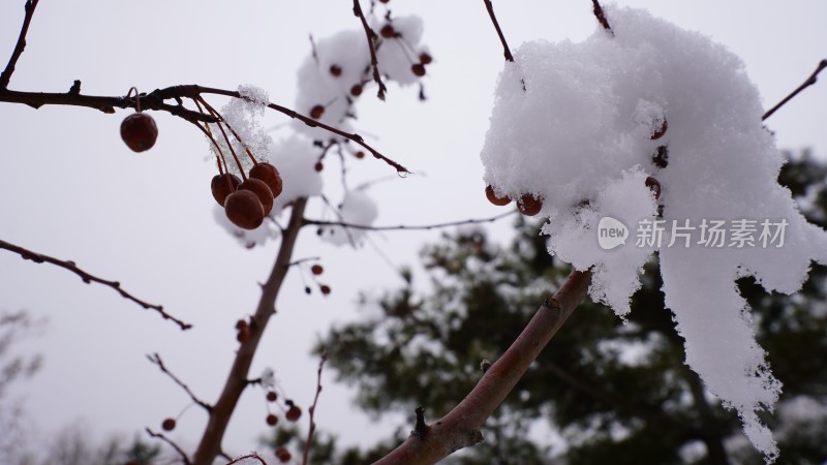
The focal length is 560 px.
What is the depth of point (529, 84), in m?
0.155
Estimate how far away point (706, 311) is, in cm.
15.7
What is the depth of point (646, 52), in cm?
16.4
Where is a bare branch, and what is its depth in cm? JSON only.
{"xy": [411, 228], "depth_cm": 27.6}
